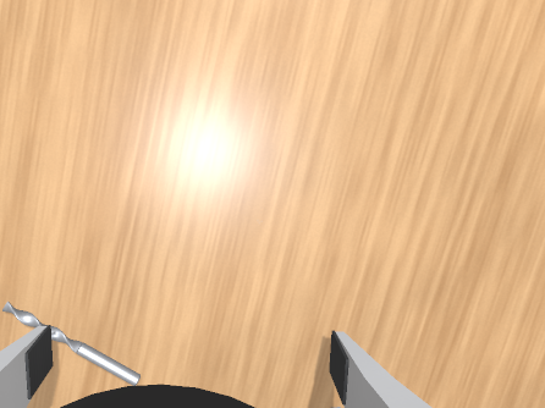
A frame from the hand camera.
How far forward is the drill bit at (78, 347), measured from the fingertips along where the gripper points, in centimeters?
0.7 cm
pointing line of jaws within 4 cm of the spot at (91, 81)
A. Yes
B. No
B. No
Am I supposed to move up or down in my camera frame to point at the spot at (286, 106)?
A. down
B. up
B. up
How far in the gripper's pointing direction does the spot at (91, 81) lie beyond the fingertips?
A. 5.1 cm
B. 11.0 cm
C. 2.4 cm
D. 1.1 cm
D. 1.1 cm
